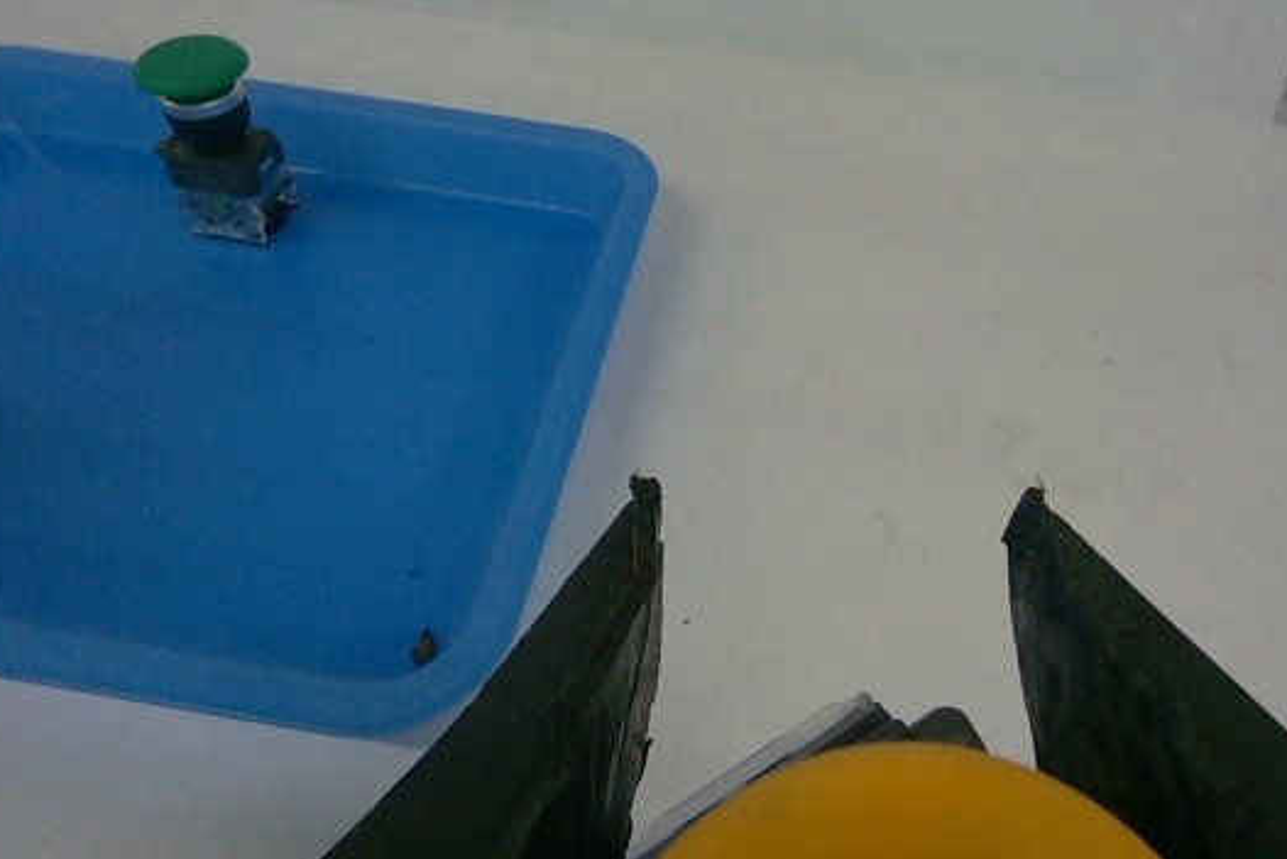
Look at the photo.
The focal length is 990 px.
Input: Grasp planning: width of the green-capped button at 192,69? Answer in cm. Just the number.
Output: 4
